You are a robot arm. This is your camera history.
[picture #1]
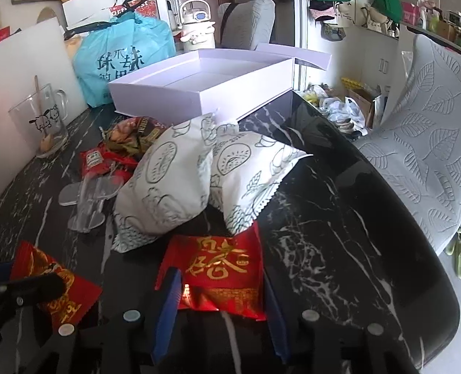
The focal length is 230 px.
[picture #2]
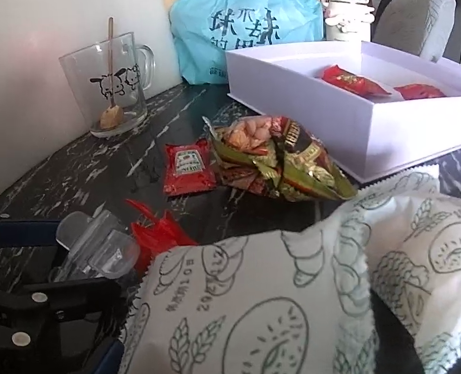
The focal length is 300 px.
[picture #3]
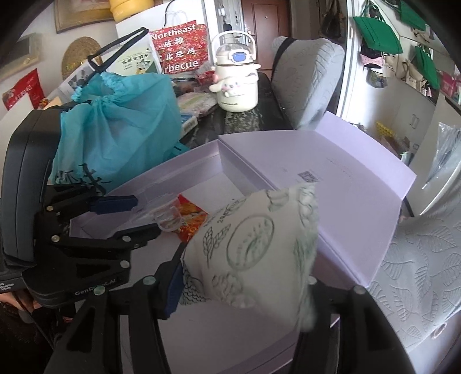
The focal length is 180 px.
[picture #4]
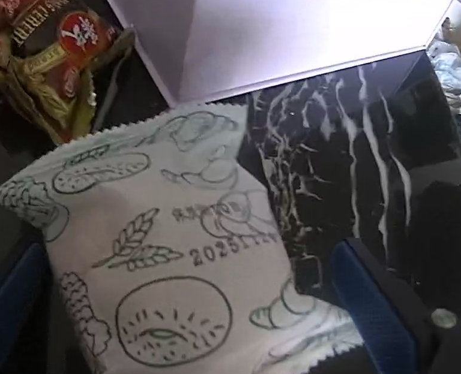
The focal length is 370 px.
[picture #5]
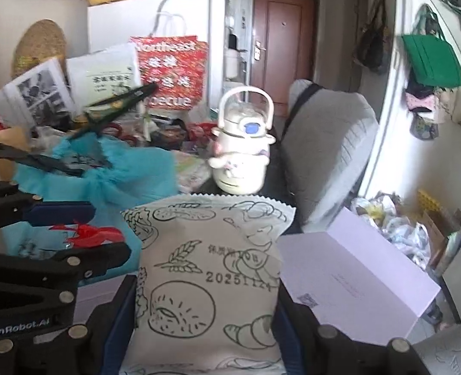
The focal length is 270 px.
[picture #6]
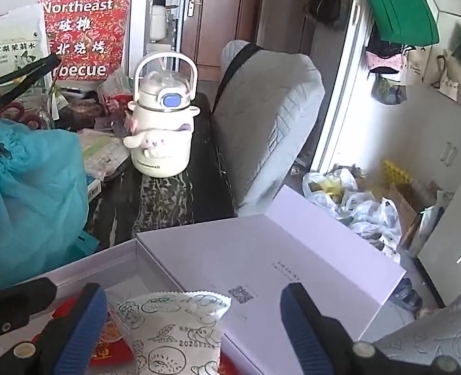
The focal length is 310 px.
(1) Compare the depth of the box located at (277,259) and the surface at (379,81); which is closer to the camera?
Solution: the box located at (277,259)
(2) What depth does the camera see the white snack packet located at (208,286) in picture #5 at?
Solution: 9 cm
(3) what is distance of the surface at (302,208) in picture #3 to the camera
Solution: 8 cm
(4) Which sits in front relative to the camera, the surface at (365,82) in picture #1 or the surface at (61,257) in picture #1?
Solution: the surface at (61,257) in picture #1
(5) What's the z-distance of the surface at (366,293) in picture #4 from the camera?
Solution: 10 cm
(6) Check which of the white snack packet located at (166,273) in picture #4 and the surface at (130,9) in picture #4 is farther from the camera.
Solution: the surface at (130,9) in picture #4
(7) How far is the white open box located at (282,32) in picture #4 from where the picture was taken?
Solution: 15 cm
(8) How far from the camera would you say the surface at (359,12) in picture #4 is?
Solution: 17 cm
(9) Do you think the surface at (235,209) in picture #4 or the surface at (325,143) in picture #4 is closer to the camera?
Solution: the surface at (235,209) in picture #4
